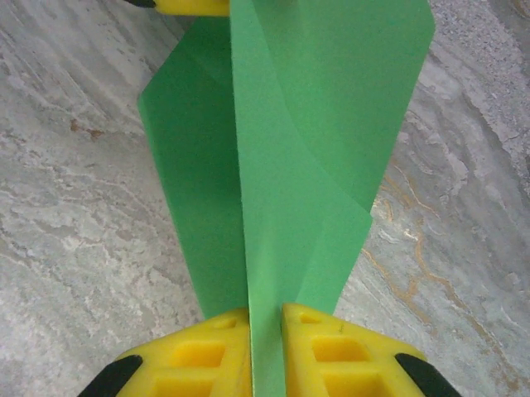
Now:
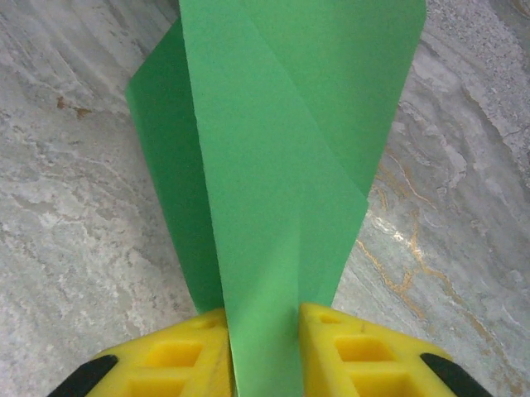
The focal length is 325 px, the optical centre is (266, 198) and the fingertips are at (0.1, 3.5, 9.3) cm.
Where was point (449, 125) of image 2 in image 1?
[451, 132]
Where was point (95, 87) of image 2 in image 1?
[107, 107]
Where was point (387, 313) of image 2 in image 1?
[394, 319]
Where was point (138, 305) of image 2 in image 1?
[161, 322]
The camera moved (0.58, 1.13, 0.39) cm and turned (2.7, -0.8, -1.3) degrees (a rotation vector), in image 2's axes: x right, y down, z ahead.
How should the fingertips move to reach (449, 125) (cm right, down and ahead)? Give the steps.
Same point in image 1: (451, 132)
Lens distortion: small
With the camera's turn undone = (451, 132) rotated by (-2.7, 0.8, 1.3) degrees = (457, 152)
Parallax in y = 152 - 125 = 27 px
Pixels from centre = 152 - 198 = -46 px
Depth = (focal length * move down - pixels from centre * move ahead) / parallax = (325 * 1.13 - (-46) * 0.39) / 27 = (367.25 - (-17.94)) / 27 = 385.19 / 27 = 14.3 cm
Right of the camera ~ 8.2 cm
Down from the camera ~ -3.3 cm
Offset = (right, down, depth) - fingertips = (8.2, -3.3, 14.3) - (0.1, 3.5, 9.3) = (8.1, -6.8, 5.0) cm
Between the fingers? no
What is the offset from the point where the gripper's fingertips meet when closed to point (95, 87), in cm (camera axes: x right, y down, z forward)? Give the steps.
Same point in image 1: (107, 107)
Lens distortion: small
With the camera's turn undone = (107, 107) rotated by (-2.7, 0.8, 1.3) degrees = (116, 120)
Parallax in y = 120 - 87 = 33 px
Pixels from centre = 120 - 198 = -78 px
Depth = (focal length * move down - pixels from centre * move ahead) / parallax = (325 * 1.13 - (-78) * 0.39) / 33 = (367.25 - (-30.42)) / 33 = 397.67 / 33 = 12.1 cm
Right of the camera = (x - centre x) * depth / focal length = (95 - 266) * 12.1 / 325 = -6.4 cm
Down from the camera = (y - centre y) * depth / focal length = (87 - 198) * 12.1 / 325 = -4.1 cm
Offset = (right, down, depth) - fingertips = (-6.4, -4.1, 12.1) - (0.1, 3.5, 9.3) = (-6.5, -7.6, 2.8) cm
Between the fingers? no
